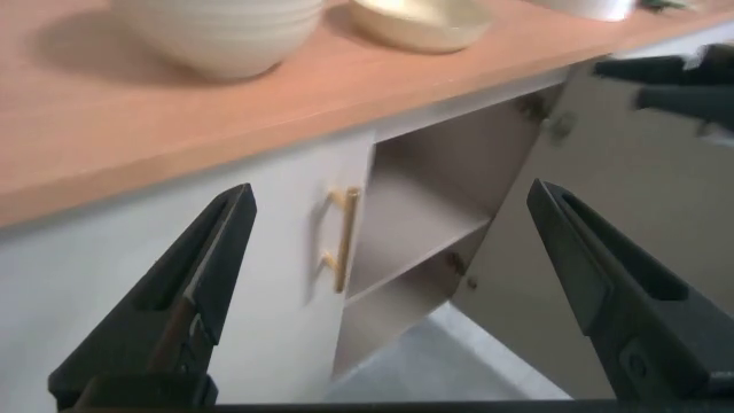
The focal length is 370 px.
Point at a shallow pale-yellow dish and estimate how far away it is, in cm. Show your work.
Position in the image: (423, 23)
Endpoints: (359, 26), (489, 26)
Span in the image = 489 - 359 = 130 px
Real span ≈ 11.5 cm
Distance from the camera = focal length × real span / span in the image = 370 × 11.5 / 130 = 32.7 cm
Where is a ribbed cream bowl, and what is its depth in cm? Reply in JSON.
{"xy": [225, 32], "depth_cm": 19.4}
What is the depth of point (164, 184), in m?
0.195
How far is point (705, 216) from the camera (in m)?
0.484
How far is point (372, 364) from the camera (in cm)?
89.6
